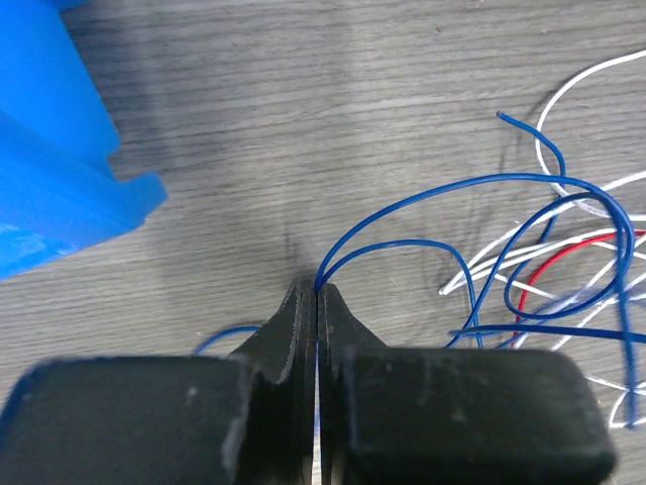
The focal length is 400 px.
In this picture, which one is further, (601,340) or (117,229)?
(601,340)

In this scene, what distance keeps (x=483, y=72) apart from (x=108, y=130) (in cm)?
12.6

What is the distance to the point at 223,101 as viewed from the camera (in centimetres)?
12.9

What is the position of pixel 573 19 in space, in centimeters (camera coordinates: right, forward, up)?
(8.8, 13.8, 7.9)

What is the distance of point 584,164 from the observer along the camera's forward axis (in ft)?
0.508

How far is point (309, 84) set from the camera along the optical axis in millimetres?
132

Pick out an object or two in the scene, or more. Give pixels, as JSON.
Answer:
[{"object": "dark blue cable", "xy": [404, 200]}]

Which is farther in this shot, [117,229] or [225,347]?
[225,347]

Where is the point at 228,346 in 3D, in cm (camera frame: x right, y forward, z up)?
(-3.7, 15.5, -4.0)

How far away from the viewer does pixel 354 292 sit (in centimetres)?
15.6

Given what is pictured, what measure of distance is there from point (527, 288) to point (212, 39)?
6.04 inches

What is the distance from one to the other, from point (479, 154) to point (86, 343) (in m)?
0.162

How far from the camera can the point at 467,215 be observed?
15.4cm

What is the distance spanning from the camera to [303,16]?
126 mm

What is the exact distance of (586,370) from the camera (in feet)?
0.608

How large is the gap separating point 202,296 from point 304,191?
54 millimetres

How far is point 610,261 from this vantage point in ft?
0.557

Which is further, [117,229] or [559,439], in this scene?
[117,229]
